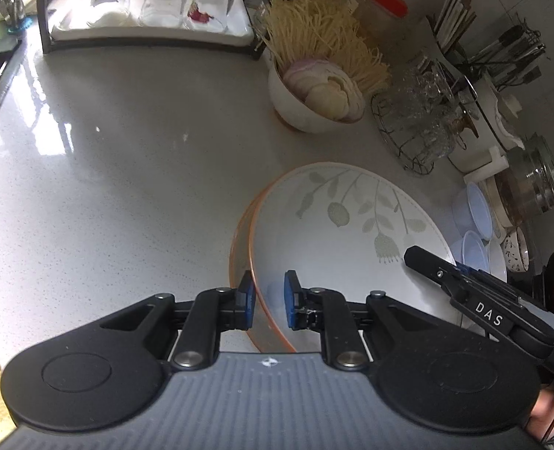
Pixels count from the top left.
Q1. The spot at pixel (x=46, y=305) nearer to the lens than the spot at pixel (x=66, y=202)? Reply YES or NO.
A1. YES

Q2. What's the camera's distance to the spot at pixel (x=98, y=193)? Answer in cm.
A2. 19.6 cm

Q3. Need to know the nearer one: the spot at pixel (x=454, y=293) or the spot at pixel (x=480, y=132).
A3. the spot at pixel (x=454, y=293)

